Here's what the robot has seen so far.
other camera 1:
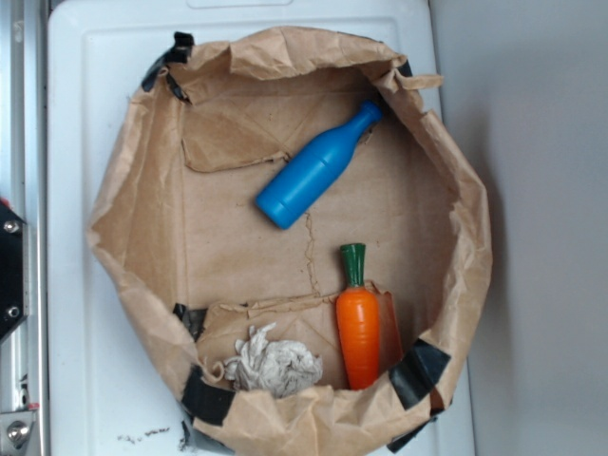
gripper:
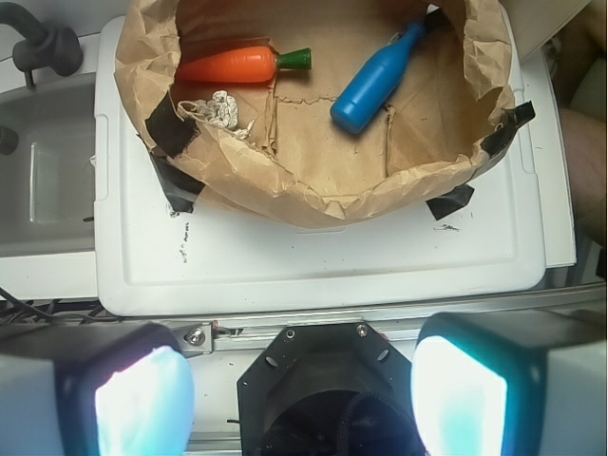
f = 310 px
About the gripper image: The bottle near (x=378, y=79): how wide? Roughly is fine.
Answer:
3 centimeters
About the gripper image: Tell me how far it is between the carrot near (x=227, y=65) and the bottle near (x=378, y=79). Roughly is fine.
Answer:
13 centimeters
